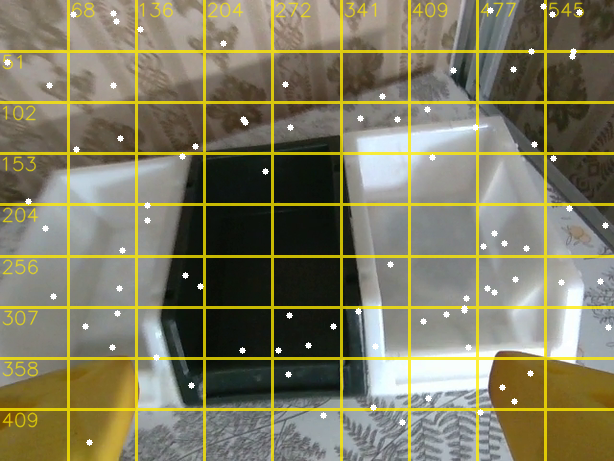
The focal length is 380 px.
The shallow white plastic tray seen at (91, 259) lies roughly 30.8 cm from the fingertips.
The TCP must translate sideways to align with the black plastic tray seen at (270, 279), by 3.3 cm left.
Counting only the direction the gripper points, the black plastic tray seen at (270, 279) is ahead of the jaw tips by 19.9 cm.
